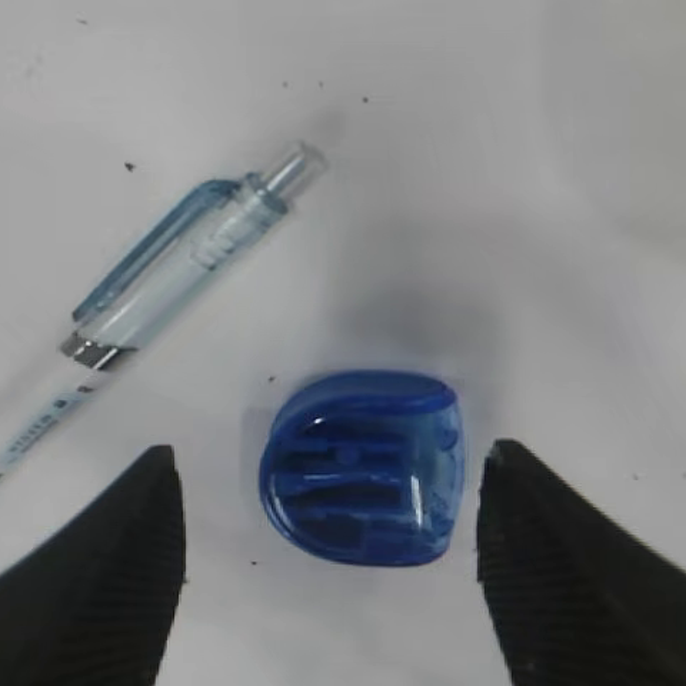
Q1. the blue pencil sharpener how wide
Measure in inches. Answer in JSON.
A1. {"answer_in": 1.6}

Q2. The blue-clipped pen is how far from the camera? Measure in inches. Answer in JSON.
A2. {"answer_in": 5.6}

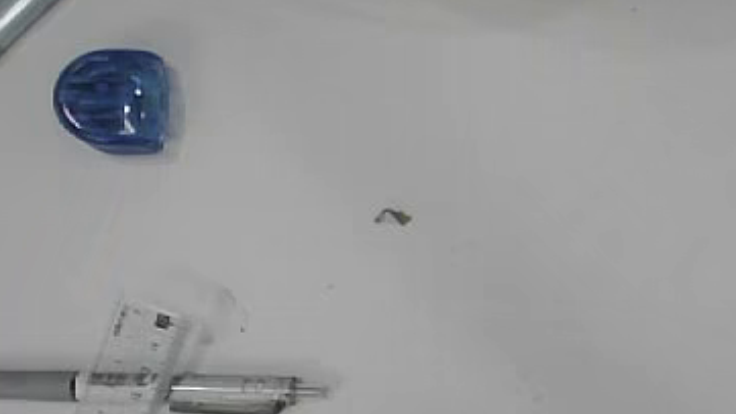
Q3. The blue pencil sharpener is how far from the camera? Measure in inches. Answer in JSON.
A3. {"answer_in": 14.8}

